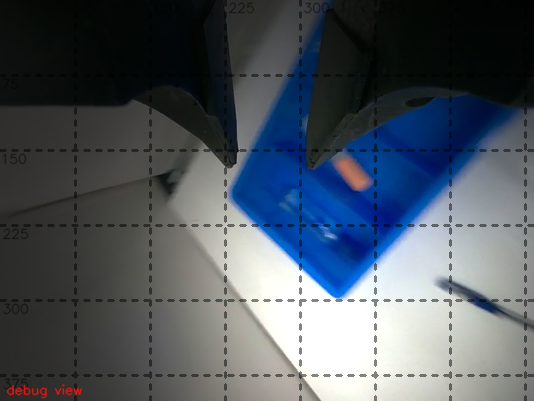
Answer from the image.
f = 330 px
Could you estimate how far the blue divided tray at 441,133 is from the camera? Approx. 35.4 cm
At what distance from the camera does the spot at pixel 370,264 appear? Approx. 35.3 cm
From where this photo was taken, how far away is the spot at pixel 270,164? Approx. 45.8 cm
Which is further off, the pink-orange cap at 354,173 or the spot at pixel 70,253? The spot at pixel 70,253
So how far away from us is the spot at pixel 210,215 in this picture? Approx. 59.3 cm
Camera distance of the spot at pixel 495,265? Approx. 35.8 cm
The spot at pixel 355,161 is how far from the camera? Approx. 41.3 cm
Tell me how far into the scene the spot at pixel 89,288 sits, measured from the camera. Approx. 46.0 cm
